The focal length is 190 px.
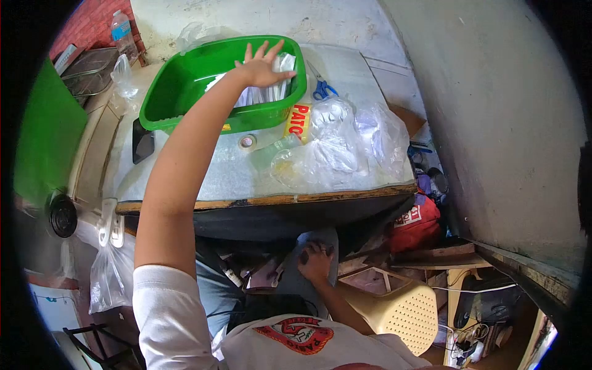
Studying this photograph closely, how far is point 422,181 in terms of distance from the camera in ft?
3.487

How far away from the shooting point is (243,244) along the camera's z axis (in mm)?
960

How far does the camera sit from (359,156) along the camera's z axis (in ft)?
1.319

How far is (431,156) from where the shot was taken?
4.383 feet

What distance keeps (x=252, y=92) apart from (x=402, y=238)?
114.5cm

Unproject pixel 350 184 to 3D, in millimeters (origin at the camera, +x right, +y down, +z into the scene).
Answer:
(102, -11, 415)

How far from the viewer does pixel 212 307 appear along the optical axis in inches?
16.42

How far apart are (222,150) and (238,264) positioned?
2.469 feet

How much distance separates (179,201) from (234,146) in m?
0.275

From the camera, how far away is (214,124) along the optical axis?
20.9 cm

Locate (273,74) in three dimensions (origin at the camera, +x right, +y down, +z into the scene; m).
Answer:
(-0.057, -0.217, 0.307)

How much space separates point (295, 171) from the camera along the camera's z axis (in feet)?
1.287

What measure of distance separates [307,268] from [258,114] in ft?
1.465

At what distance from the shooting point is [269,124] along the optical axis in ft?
1.351

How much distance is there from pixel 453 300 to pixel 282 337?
81.4cm

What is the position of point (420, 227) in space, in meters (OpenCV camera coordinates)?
(0.739, 0.243, 1.024)

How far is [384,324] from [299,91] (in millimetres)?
677

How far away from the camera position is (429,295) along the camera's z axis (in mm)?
485
